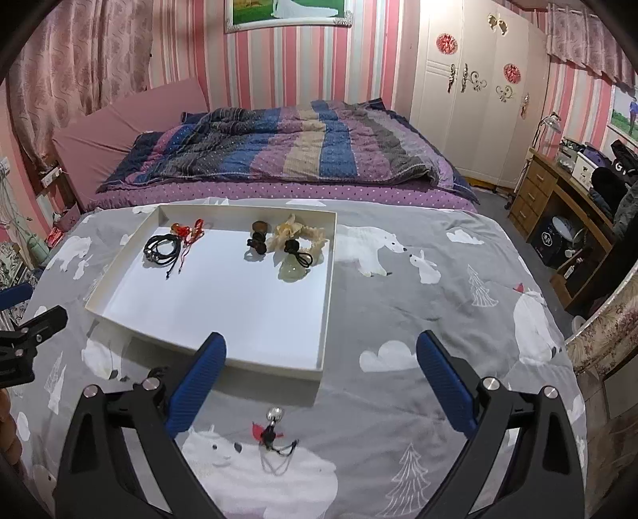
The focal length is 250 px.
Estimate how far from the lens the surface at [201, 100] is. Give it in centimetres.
Approximately 215.0 centimetres
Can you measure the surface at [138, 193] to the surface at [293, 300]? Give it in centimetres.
Approximately 125.5 centimetres
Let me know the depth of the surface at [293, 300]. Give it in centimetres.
Approximately 29.4 centimetres
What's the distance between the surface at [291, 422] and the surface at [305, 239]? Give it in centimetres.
Approximately 25.3 centimetres
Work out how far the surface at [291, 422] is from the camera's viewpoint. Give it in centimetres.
Approximately 19.5 centimetres
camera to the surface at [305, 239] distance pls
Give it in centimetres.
Approximately 36.7 centimetres
